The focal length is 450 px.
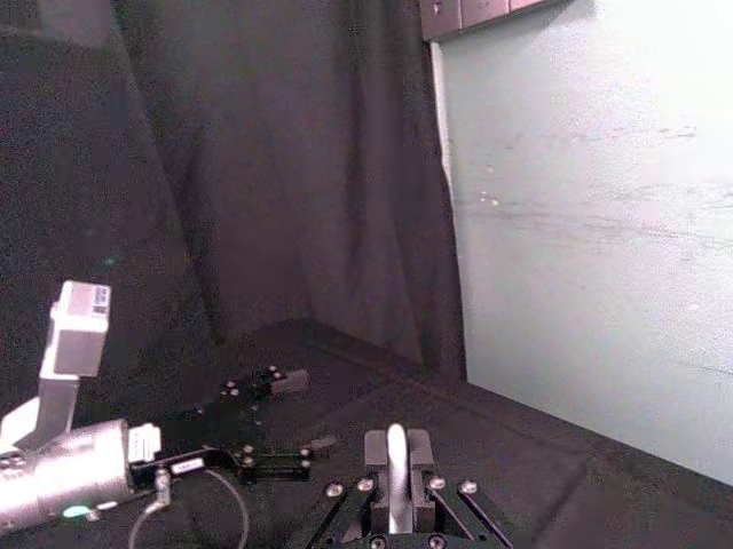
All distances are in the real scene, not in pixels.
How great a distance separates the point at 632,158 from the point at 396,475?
664 millimetres

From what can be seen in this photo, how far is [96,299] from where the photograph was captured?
0.26m

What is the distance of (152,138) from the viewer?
0.68 m

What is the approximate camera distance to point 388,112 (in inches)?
32.73

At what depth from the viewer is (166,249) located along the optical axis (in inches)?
28.86

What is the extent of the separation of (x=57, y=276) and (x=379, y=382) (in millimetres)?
492

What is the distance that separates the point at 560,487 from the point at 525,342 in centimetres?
48.4

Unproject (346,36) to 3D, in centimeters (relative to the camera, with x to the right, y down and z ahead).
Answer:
(-3.4, -41.7, 78.1)

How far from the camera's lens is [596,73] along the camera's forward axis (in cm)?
64.5

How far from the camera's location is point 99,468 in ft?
1.01

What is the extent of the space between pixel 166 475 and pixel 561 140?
2.278 ft

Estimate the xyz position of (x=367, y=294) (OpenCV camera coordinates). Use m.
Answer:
(0.002, 0.040, 0.925)

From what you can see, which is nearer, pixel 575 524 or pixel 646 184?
pixel 575 524

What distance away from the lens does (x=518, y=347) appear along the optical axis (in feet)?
2.92

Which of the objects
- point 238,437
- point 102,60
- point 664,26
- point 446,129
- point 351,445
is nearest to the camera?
point 238,437

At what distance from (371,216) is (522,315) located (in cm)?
34.6

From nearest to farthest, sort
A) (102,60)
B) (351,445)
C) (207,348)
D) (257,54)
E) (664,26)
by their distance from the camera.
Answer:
1. (351,445)
2. (664,26)
3. (102,60)
4. (257,54)
5. (207,348)

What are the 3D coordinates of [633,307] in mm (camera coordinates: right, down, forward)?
(418, 50, 699)

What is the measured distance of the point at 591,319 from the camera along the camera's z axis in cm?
75.7

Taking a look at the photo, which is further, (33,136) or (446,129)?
(446,129)

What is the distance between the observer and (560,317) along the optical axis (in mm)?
799

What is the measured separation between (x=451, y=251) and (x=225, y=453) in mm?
644
